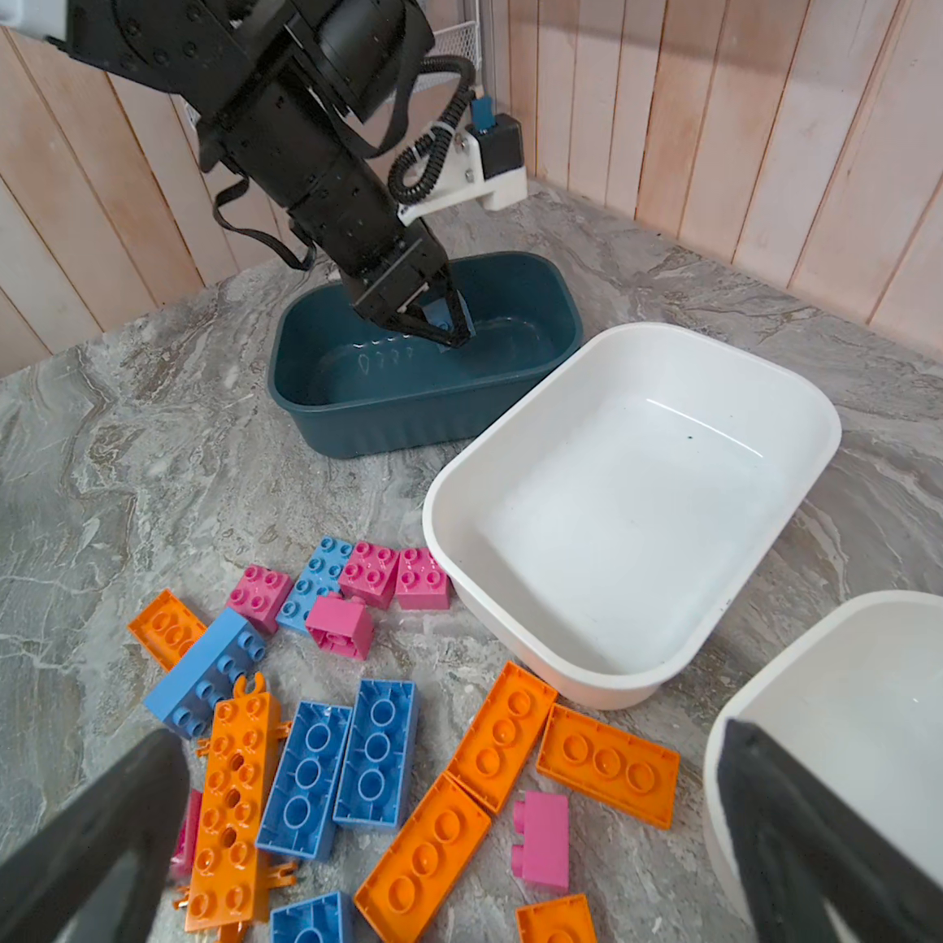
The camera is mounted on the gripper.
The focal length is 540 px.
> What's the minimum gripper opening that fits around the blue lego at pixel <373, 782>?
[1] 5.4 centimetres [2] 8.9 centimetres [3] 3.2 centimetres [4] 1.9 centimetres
[3]
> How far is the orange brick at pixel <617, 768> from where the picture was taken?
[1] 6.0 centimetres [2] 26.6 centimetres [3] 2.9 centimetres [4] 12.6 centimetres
[2]
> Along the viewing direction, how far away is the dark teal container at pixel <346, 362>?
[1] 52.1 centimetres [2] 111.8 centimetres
[1]
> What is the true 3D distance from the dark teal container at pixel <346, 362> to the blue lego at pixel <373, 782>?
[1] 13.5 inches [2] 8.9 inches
[1]
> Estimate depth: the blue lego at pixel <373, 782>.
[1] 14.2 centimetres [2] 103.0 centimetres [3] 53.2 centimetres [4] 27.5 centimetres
[4]
